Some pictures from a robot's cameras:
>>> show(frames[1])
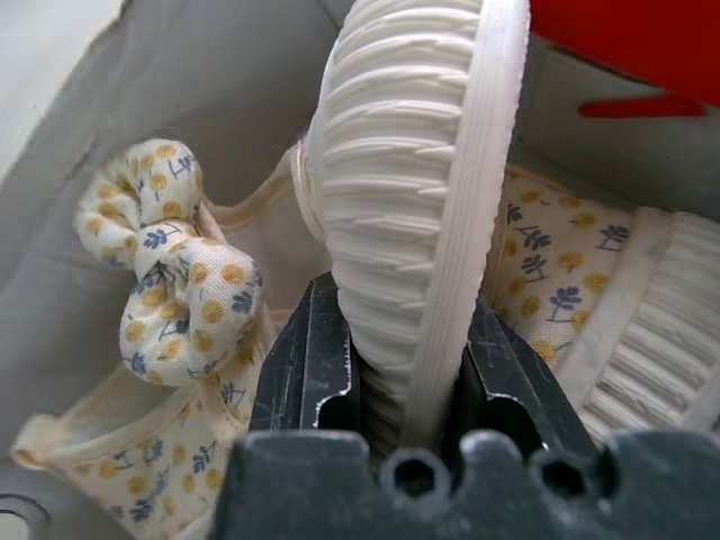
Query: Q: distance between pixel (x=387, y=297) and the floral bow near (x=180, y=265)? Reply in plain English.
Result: 6.4 centimeters or so.
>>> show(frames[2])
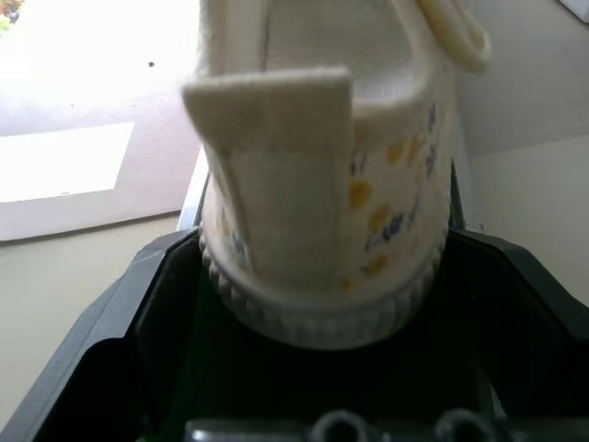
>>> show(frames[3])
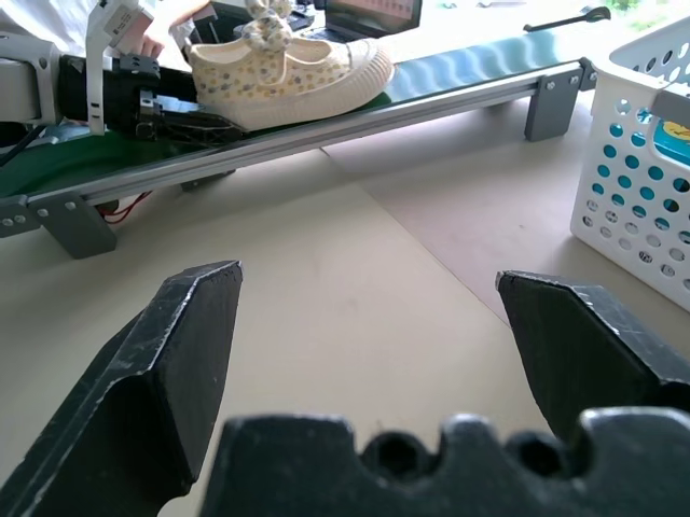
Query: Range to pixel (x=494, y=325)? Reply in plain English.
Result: Roughly 26.9 centimeters from the viewpoint.
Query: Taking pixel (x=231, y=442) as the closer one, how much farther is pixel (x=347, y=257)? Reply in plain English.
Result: Looks like 28.9 centimeters.
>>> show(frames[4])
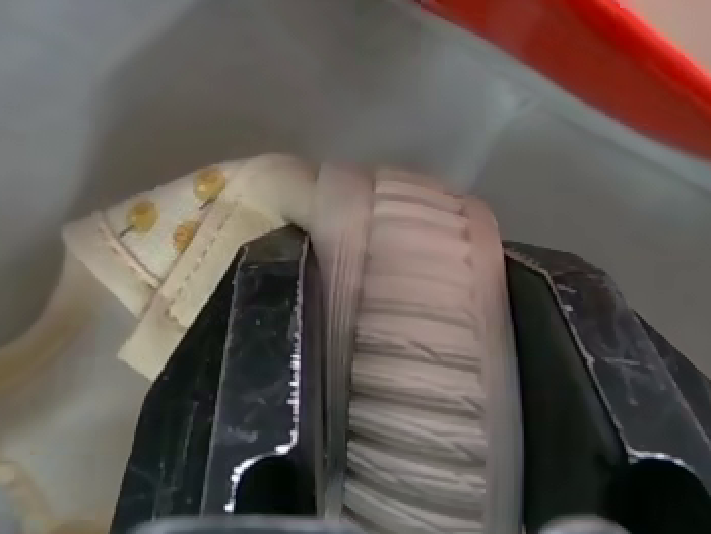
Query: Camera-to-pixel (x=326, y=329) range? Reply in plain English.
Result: 8.2 centimeters or so.
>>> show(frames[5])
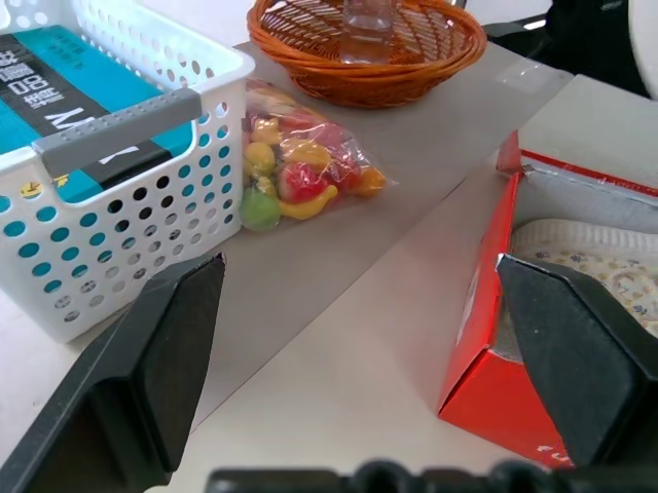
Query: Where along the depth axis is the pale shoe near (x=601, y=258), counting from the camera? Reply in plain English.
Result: The pale shoe near (x=601, y=258) sits about 26.0 centimeters away.
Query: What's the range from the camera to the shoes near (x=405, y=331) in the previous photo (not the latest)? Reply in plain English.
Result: I'd estimate 8.1 centimeters.
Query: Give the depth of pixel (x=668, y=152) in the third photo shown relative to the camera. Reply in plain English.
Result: That's 23.4 centimeters.
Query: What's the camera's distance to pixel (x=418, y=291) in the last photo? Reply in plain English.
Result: That's 28.0 centimeters.
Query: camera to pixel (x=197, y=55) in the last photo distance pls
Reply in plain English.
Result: Pixel (x=197, y=55) in the last photo sits about 24.9 centimeters away.
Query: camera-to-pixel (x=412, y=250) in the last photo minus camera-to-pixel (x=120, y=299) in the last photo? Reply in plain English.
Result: 5.2 centimeters behind.
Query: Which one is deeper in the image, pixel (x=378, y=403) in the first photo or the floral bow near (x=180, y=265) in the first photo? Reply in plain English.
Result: The floral bow near (x=180, y=265) in the first photo sits farther back.
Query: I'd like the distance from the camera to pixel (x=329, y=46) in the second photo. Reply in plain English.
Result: Estimated at 7.1 centimeters.
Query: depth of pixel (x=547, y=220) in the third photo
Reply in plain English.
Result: 33.4 centimeters, roughly.
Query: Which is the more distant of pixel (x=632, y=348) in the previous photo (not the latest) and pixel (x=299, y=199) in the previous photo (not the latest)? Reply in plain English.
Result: The farther one is pixel (x=299, y=199) in the previous photo (not the latest).
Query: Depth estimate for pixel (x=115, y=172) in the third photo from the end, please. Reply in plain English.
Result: That's 33.4 centimeters.
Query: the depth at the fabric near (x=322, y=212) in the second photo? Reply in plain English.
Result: Approximately 5.8 centimeters.
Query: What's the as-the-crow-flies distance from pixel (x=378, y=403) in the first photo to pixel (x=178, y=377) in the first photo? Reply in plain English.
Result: Around 5.9 centimeters, point to point.
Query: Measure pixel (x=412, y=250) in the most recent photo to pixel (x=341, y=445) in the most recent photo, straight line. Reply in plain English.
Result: Around 15.2 centimeters, point to point.
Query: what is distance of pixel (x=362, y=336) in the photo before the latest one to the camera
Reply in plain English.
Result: I'd say 8.1 centimeters.
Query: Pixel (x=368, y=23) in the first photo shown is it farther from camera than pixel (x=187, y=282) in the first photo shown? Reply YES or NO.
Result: NO.
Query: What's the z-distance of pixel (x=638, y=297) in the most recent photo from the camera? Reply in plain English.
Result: Pixel (x=638, y=297) in the most recent photo sits about 23.5 centimeters away.
